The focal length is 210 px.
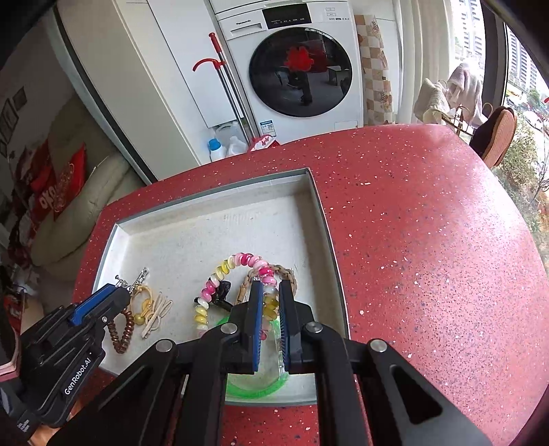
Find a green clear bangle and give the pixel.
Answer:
[256, 388]

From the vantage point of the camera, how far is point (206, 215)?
0.848 ft

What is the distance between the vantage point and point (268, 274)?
5.20 inches

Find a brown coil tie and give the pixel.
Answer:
(124,329)

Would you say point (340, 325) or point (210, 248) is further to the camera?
point (210, 248)

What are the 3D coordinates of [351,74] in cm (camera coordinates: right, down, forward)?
(40.3, -77.8, 75.4)

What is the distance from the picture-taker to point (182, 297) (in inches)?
7.93

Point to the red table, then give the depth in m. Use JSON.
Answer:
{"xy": [429, 240], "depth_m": 0.168}

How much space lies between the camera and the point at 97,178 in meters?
0.681

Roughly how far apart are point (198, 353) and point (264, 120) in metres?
1.128

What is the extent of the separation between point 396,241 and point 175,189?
32.8 centimetres

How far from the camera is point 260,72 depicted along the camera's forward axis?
0.768m

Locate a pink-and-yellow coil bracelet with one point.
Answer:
(237, 262)

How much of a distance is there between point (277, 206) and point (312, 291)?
4.17 inches

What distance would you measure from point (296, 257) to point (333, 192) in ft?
0.303

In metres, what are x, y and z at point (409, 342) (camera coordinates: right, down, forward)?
(0.115, 0.088, 0.128)

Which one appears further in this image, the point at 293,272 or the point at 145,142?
the point at 145,142

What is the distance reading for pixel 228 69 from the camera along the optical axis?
0.624 m

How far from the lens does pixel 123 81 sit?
496 millimetres

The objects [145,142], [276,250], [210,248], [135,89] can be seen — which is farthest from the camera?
[145,142]

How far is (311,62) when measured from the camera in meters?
0.720

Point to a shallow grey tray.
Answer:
[319, 220]
